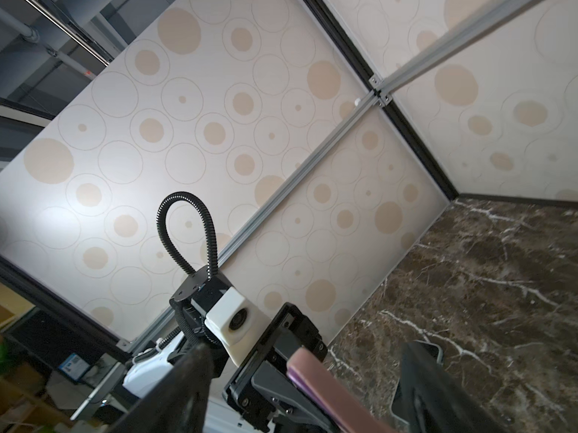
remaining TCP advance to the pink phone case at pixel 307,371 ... 1 centimetre
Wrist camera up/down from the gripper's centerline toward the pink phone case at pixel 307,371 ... Down
